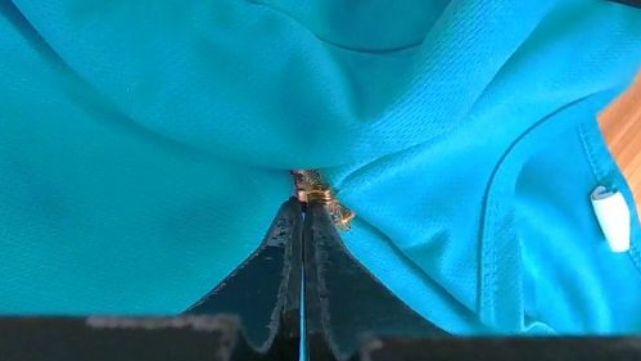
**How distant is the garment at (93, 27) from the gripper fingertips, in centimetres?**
7.0 cm.

